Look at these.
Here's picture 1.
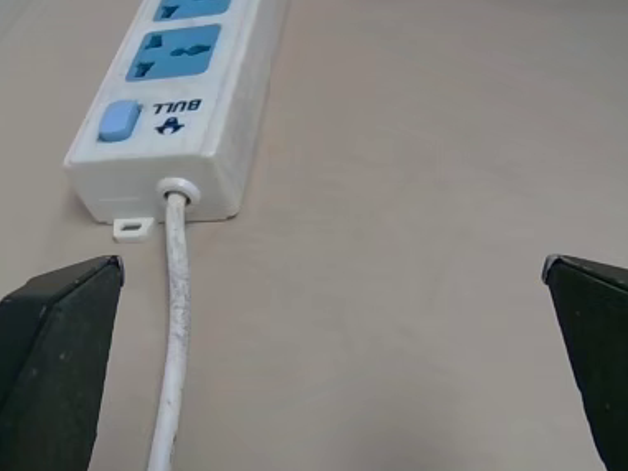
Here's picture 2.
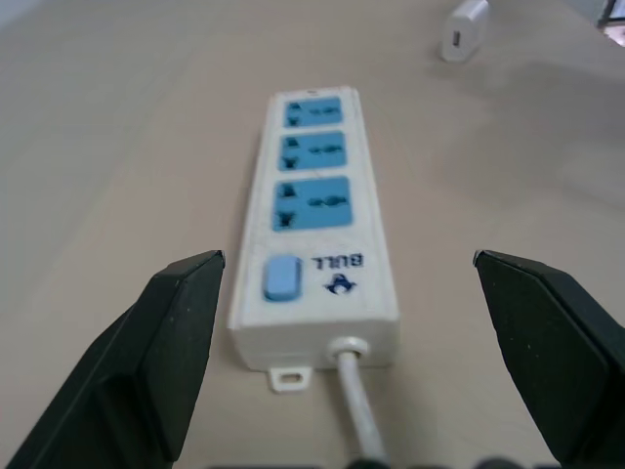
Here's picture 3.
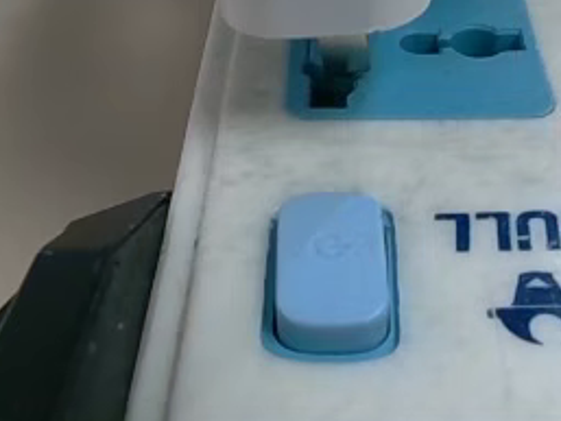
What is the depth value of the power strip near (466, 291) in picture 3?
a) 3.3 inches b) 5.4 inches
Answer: a
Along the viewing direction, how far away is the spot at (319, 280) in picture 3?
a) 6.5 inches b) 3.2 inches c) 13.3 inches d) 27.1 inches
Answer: b
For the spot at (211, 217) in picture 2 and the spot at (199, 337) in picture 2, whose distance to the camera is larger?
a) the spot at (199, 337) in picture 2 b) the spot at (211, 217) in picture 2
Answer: b
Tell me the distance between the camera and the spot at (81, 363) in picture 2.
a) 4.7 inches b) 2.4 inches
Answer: b
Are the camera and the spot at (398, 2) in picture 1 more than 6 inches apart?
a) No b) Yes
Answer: b
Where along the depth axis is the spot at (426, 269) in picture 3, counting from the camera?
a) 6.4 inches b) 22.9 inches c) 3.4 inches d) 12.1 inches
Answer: c
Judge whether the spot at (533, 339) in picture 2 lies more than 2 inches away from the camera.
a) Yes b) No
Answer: a
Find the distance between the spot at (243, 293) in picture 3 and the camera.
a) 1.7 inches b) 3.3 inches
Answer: b
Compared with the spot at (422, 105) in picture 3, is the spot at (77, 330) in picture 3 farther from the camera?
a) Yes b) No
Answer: b
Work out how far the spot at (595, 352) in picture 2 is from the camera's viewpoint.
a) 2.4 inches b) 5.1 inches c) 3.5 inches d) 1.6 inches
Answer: a
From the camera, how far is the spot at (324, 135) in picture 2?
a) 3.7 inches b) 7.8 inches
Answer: b
